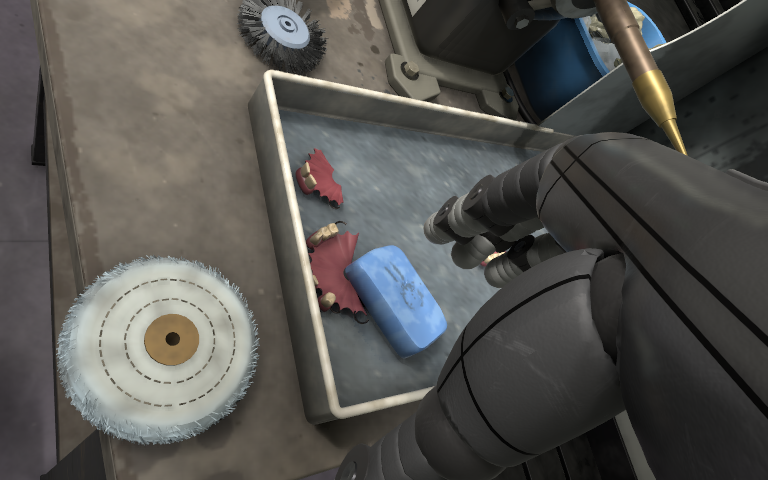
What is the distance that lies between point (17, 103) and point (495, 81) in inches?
38.58

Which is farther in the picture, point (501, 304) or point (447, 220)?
point (447, 220)

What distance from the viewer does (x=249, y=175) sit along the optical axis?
296mm

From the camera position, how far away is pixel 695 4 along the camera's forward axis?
1090mm

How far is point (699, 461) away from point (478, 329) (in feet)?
0.12

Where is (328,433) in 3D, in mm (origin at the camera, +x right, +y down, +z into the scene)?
(-28, 98, 260)

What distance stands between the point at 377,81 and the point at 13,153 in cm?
89.2

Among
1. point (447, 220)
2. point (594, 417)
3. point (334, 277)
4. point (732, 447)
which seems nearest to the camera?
point (732, 447)

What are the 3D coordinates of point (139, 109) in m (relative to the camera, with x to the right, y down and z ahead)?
(-0.130, -0.069, 0.273)

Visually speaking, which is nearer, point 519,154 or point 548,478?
point 519,154

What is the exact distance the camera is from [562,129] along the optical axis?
456 mm

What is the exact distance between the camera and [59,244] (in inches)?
27.92

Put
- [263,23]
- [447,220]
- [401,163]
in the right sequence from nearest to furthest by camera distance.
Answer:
[447,220]
[263,23]
[401,163]

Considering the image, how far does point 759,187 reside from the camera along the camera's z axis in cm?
7.5

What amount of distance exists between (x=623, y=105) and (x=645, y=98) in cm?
14.4

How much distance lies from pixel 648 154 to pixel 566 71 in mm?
418

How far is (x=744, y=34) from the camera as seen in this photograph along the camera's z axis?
380mm

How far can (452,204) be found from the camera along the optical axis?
0.547 feet

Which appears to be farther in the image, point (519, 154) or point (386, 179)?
point (519, 154)

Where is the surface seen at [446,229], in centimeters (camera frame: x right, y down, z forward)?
(2.0, -0.3, 16.8)

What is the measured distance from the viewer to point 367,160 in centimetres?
34.9

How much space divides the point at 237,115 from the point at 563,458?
1.32 meters

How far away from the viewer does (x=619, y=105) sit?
1.442ft
